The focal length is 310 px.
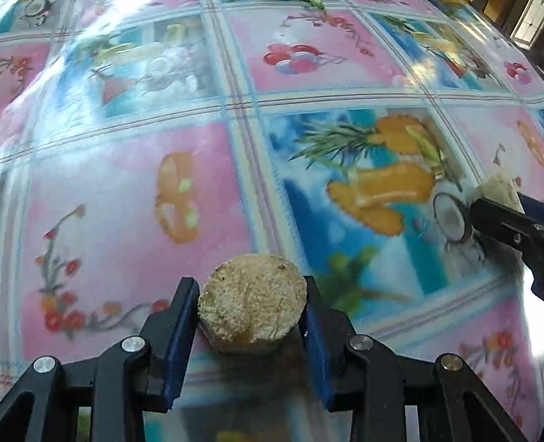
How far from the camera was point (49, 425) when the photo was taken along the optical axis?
4.3 centimetres

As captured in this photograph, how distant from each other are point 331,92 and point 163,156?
120mm

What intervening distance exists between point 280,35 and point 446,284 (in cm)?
22.0

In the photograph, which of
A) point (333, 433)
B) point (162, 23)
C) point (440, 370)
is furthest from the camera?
point (162, 23)

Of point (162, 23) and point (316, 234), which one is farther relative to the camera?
point (162, 23)

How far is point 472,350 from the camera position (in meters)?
0.131

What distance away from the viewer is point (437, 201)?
0.168 meters

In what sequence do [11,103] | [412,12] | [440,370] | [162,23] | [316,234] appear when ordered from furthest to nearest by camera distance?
[412,12] → [162,23] → [11,103] → [316,234] → [440,370]

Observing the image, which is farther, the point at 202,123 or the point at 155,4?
the point at 155,4

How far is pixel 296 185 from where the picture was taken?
162 millimetres

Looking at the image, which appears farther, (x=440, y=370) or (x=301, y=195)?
(x=301, y=195)

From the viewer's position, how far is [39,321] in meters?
0.116

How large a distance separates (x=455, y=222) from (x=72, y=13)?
380 millimetres

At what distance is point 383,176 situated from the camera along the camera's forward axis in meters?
0.171

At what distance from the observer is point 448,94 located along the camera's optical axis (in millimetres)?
215

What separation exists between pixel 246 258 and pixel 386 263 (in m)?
0.079

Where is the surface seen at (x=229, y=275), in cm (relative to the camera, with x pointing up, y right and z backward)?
(-1.9, -1.4, -10.4)

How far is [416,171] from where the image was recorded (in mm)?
176

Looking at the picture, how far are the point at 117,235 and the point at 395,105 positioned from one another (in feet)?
0.652

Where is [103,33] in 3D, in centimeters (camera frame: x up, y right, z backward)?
(17.1, -15.2, -21.4)

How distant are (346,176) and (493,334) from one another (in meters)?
0.129

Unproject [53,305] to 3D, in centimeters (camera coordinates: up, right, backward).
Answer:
(-4.4, -10.7, -12.1)

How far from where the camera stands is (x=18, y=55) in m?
0.181
